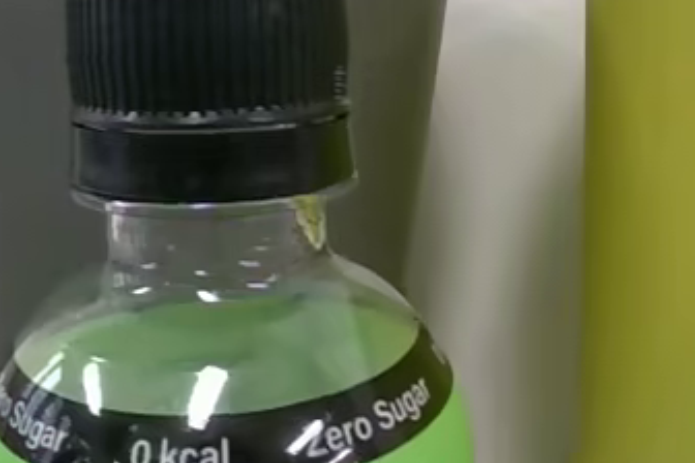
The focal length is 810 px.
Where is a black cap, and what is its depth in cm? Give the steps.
Pixel: (212, 87)
Endpoints: (74, 93), (344, 82)
Span in the image = √((344 − 74)² + (93 − 82)²) = 270 px
Real span ≈ 2.8 cm
Depth = focal length × real span / span in the image = 810 × 2.8 / 270 = 8.4 cm
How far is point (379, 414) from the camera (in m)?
0.08
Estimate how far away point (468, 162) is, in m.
0.29
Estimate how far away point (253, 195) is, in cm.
8.1
